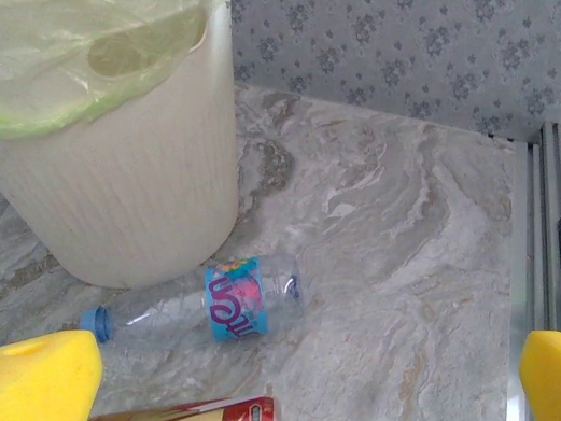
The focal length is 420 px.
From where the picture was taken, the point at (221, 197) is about 43.8 centimetres away.
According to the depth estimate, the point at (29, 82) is 25.1 centimetres from the camera.
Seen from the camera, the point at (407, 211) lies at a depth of 51.8 centimetres.
